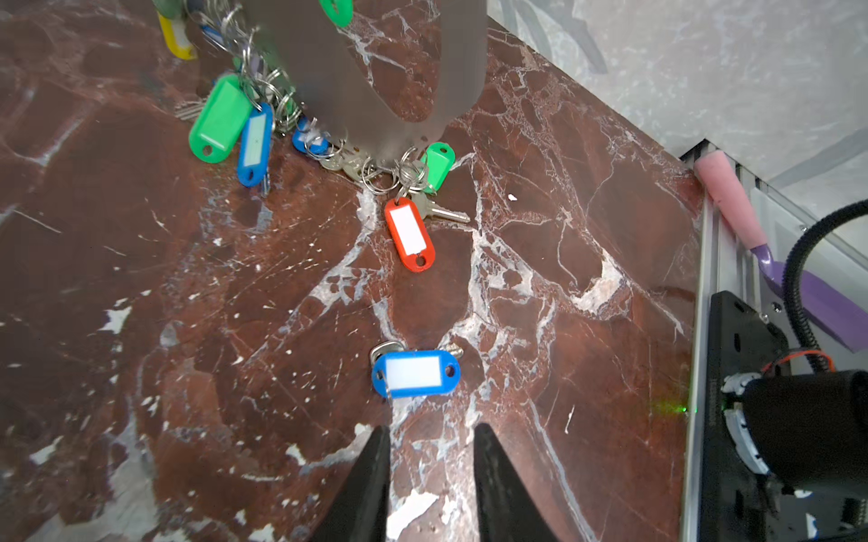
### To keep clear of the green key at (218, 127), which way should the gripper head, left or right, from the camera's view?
right

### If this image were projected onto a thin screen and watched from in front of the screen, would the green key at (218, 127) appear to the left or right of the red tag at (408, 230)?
left

